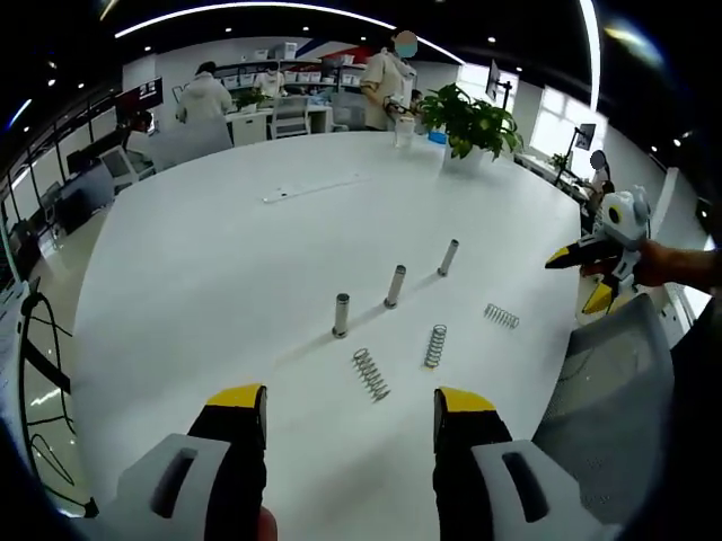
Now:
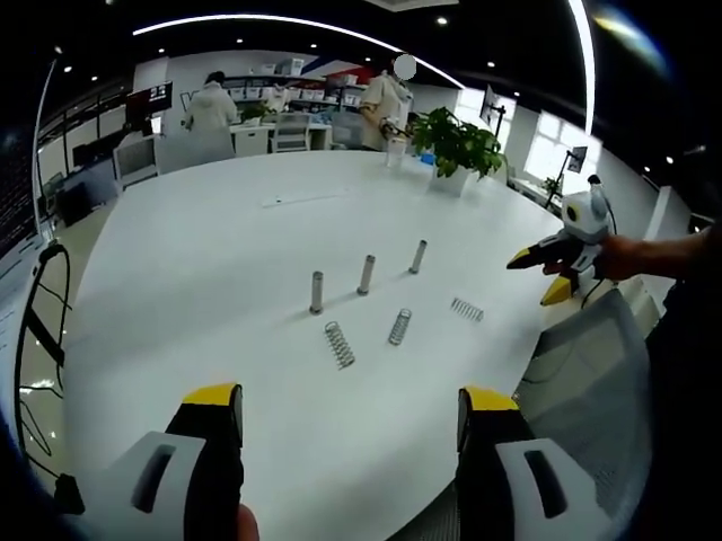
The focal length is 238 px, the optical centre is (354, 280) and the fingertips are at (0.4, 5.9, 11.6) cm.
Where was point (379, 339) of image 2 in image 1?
[414, 363]
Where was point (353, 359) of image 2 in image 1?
[388, 389]
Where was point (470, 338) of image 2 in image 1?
[507, 349]
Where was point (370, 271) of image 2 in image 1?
[400, 283]
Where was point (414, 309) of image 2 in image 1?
[448, 323]
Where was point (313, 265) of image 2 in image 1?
[329, 272]
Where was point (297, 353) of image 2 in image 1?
[323, 388]
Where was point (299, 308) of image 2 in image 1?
[320, 329]
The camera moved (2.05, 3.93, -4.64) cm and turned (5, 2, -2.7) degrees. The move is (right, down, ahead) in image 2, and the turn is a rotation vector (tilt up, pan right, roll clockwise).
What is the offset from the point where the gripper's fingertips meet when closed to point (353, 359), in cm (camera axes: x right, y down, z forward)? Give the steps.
Same point in image 1: (388, 389)
Lens distortion: too large to triangulate
Estimated depth ≈ 24.8 cm
Right of the camera ≈ -0.1 cm
Down from the camera ≈ 8.5 cm
From the fingertips = (right, down, depth) − fingertips = (-0.1, 8.5, 24.8) − (0.4, 5.9, 11.6) = (-0.5, 2.6, 13.2) cm
Between the fingers? no
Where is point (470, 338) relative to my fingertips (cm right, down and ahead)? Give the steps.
Same point in image 1: (507, 349)
Lens distortion: too large to triangulate
Estimated depth ≈ 29.3 cm
Right of the camera ≈ 16.0 cm
Down from the camera ≈ 8.0 cm
From the fingertips = (right, down, depth) − fingertips = (16.0, 8.0, 29.3) − (0.4, 5.9, 11.6) = (15.6, 2.1, 17.7) cm
Between the fingers? no
